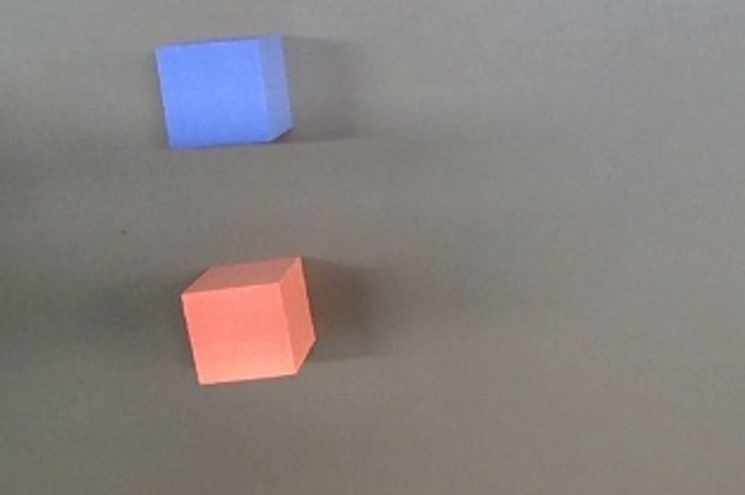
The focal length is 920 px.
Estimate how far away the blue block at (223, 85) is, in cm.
52.2
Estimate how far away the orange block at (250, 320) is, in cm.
56.8
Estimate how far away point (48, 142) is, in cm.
59.4
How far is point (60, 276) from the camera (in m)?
0.615
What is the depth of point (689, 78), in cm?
58.0
